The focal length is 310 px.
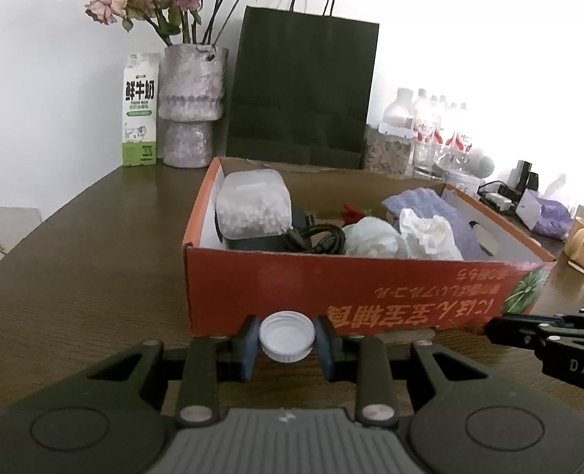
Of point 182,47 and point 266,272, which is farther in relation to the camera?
point 182,47

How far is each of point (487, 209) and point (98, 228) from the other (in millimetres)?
481

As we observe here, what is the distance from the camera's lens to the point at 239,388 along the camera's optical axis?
17.1cm

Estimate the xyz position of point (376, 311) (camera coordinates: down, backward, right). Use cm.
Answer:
(5.1, -20.5, 5.9)

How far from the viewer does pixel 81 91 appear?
22.30 inches

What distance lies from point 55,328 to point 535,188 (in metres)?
1.045

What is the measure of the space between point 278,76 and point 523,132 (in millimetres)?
723

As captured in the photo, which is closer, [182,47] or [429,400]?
[429,400]

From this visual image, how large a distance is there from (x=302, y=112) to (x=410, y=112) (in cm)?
27.6

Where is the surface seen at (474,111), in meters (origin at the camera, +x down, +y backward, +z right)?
(-0.331, -0.663, 0.477)

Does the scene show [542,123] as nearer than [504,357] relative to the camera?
No

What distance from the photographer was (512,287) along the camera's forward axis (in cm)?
22.1

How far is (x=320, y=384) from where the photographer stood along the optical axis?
0.181 m

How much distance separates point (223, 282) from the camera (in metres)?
0.177

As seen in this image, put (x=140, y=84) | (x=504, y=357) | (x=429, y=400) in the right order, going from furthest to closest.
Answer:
(x=140, y=84), (x=504, y=357), (x=429, y=400)

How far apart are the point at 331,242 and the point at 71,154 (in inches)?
29.03

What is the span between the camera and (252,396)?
167 millimetres

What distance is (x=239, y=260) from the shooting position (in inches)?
6.72

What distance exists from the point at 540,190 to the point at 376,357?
721mm

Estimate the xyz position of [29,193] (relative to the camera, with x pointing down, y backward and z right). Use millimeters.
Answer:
(-133, -658, -761)

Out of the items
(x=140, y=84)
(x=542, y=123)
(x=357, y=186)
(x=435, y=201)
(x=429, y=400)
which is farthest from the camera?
(x=542, y=123)

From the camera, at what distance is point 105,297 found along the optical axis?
223 mm

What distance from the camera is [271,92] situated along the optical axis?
1.727 ft
